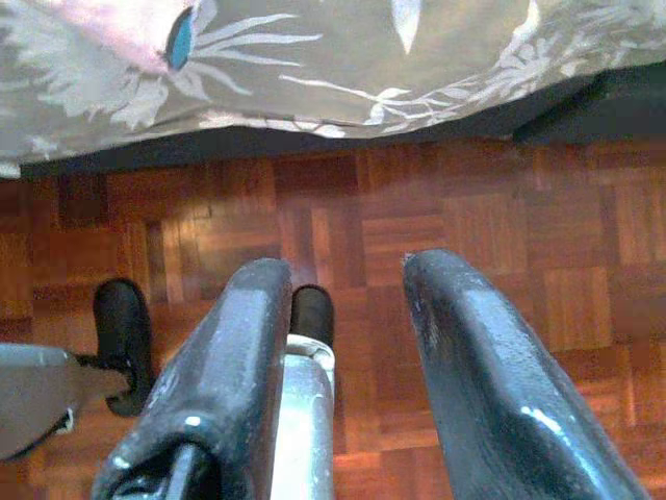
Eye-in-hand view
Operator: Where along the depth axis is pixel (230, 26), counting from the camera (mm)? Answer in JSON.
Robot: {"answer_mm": 270}
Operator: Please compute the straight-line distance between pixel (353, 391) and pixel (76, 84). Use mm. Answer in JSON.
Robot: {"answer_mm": 563}
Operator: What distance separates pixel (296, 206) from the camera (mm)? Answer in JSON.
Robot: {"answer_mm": 675}
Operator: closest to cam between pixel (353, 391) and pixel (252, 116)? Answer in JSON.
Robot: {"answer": "pixel (252, 116)"}
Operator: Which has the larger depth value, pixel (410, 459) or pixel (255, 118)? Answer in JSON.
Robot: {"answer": "pixel (410, 459)"}
